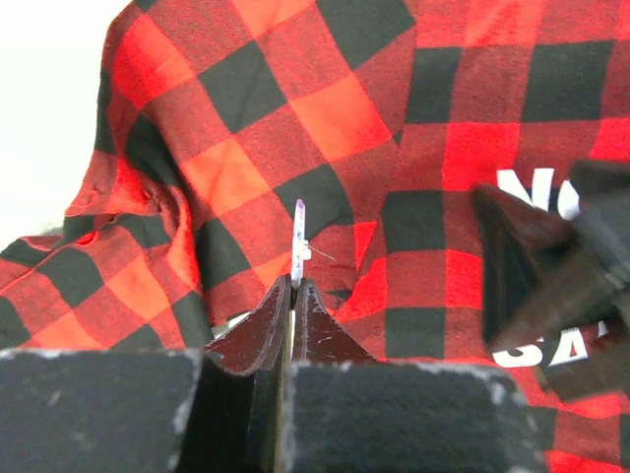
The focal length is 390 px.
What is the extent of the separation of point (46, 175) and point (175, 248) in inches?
4.13

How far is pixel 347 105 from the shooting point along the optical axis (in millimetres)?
207

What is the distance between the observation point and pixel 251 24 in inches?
7.81

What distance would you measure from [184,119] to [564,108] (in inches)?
8.02

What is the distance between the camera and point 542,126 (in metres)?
0.200

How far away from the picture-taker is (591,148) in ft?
0.661

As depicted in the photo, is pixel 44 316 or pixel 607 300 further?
pixel 44 316

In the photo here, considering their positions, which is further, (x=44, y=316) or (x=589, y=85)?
(x=44, y=316)

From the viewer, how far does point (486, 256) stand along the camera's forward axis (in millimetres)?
179

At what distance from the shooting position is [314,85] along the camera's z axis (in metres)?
0.206

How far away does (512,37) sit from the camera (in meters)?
0.188

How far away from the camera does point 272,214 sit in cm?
23.2

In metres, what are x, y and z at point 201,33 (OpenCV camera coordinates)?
(-0.059, -0.108, 0.201)

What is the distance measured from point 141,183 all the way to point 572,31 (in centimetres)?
22.9

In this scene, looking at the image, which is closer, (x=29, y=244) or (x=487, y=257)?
(x=487, y=257)

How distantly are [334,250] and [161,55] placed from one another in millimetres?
141

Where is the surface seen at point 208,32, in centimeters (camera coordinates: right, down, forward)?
(-5.5, -10.8, 20.0)
